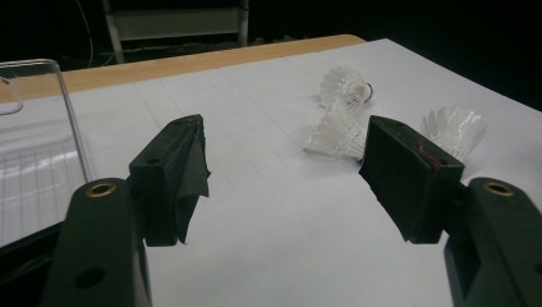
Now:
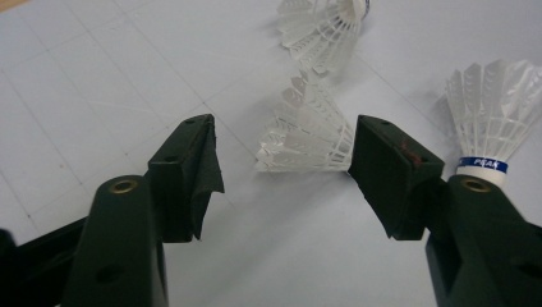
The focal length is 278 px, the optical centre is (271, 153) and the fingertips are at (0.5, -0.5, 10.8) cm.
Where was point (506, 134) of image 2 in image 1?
[462, 146]
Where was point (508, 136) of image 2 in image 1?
[462, 147]
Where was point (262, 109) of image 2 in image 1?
[308, 129]
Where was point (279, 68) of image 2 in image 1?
[318, 114]
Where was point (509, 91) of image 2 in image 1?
[462, 123]
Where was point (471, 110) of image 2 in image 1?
[441, 132]
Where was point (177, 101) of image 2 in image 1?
[258, 119]
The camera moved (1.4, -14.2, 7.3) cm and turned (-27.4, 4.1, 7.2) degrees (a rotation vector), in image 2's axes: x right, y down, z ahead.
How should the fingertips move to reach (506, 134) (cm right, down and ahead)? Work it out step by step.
In image 1: (462, 146)
Lens distortion: small
Corrected for the turn = (462, 146) rotated by (27.4, -4.1, -7.2) degrees = (450, -23)
Parallax in y = -23 − 134 = -157 px
Pixels from centre = -23 − 153 = -176 px
Depth = (focal length × move down − pixels from centre × move ahead) / parallax = (278 × (-14.2) − (-176) × 7.3) / (-157) = (-3947.6 − (-1284.8)) / (-157) = -2662.8 / (-157) = 17.0 cm
Right of the camera = (x − centre x) × depth / focal length = (506 − 271) × 17.0 / 278 = 14.4 cm
Down from the camera = (y − centre y) × depth / focal length = (134 − 153) × 17.0 / 278 = -1.2 cm
Offset = (right, down, depth) − fingertips = (14.4, -1.2, 17.0) − (0.5, -0.5, 10.8) = (13.9, -0.7, 6.2) cm
Would closing now pinch that exact spot? no
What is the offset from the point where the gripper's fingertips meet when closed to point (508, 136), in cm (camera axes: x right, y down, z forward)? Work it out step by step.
In image 1: (462, 147)
Lens distortion: small
Corrected for the turn = (462, 147) rotated by (27.4, -4.1, -7.2) degrees = (450, -22)
Parallax in y = -22 − 136 = -158 px
Pixels from centre = -22 − 153 = -175 px
Depth = (focal length × move down − pixels from centre × move ahead) / parallax = (278 × (-14.2) − (-175) × 7.3) / (-158) = (-3947.6 − (-1277.5)) / (-158) = -2670.1 / (-158) = 16.9 cm
Right of the camera = (x − centre x) × depth / focal length = (508 − 271) × 16.9 / 278 = 14.4 cm
Down from the camera = (y − centre y) × depth / focal length = (136 − 153) × 16.9 / 278 = -1.0 cm
Offset = (right, down, depth) − fingertips = (14.4, -1.0, 16.9) − (0.5, -0.5, 10.8) = (13.9, -0.5, 6.1) cm
Would closing now pinch that exact spot? no
